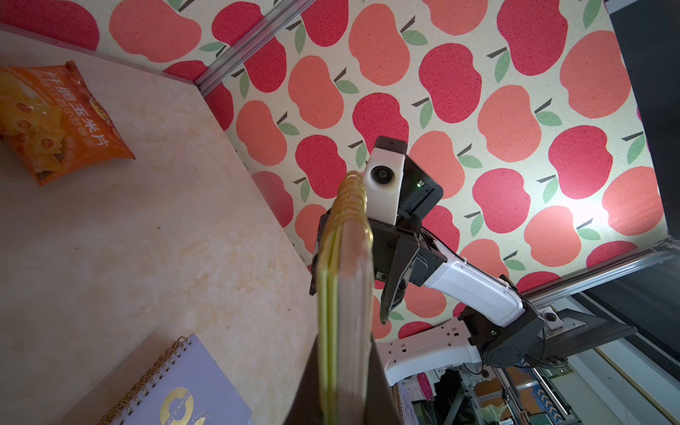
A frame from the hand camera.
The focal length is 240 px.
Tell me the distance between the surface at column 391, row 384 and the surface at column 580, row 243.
66.5 centimetres

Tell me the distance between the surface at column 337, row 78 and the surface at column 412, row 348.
64.9 centimetres

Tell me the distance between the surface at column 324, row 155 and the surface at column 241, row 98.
29.5 centimetres

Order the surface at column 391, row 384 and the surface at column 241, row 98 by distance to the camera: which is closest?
The surface at column 391, row 384

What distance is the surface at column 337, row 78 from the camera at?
66.1 centimetres

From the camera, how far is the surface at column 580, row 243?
67.9 centimetres

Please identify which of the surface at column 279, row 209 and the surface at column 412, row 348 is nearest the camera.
The surface at column 412, row 348

